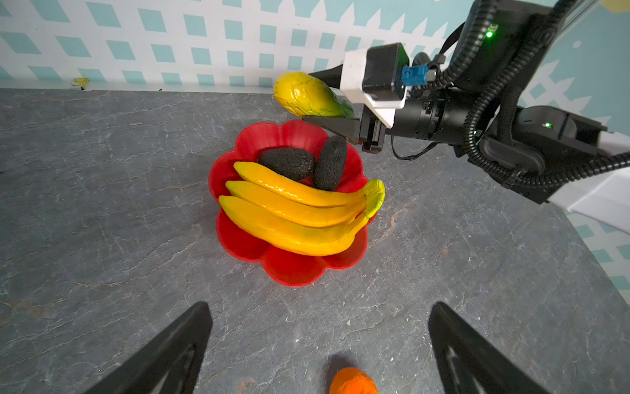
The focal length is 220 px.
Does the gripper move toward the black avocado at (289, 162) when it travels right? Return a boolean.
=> False
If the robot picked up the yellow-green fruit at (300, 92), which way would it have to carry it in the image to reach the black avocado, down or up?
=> Down.
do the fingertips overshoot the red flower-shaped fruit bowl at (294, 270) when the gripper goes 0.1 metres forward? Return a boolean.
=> False
